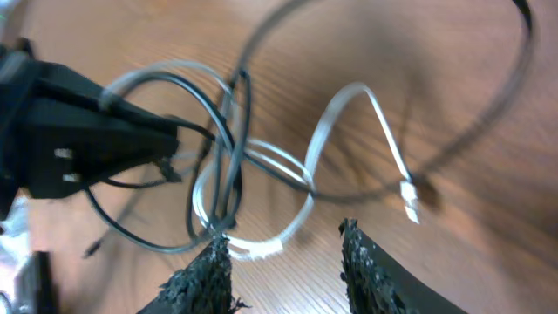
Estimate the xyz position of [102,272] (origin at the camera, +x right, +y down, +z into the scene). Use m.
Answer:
(-0.247, 0.166, 0.397)

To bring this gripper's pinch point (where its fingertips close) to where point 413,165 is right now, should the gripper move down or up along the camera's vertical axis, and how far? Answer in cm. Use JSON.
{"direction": "up", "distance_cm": 2.7}

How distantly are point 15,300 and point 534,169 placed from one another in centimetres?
67.6

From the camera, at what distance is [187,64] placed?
518 millimetres

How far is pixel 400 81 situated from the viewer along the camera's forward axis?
25.7cm

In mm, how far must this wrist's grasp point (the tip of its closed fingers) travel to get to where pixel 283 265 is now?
163

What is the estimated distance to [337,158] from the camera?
26.0 cm

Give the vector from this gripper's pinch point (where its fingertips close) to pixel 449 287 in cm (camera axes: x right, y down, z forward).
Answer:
(10.9, 4.8, 8.1)

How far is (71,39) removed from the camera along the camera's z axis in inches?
28.00

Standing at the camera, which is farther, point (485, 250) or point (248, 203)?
point (248, 203)

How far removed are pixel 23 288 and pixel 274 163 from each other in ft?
1.588

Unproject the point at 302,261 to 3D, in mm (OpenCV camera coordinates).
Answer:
(22, 89, 237)

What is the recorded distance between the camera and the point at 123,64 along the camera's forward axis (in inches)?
29.10

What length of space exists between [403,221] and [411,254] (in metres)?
0.023

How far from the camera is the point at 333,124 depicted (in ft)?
0.913

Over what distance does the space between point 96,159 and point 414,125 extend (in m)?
0.234

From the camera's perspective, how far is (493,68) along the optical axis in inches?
8.50

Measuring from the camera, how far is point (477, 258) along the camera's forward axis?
0.174m

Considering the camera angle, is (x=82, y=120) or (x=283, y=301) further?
(x=283, y=301)

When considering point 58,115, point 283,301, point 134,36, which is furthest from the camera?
point 134,36

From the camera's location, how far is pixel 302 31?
368mm

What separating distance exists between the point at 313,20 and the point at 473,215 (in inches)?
11.55

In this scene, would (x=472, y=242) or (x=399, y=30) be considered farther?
(x=399, y=30)

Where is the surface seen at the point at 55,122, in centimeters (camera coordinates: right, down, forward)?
(-11.0, -1.6, 13.9)

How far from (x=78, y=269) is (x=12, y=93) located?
411mm

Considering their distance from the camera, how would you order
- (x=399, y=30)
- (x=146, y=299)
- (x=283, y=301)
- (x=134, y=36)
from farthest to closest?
1. (x=134, y=36)
2. (x=146, y=299)
3. (x=399, y=30)
4. (x=283, y=301)

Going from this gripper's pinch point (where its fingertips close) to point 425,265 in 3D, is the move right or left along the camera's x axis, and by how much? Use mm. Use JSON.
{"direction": "right", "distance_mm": 100}
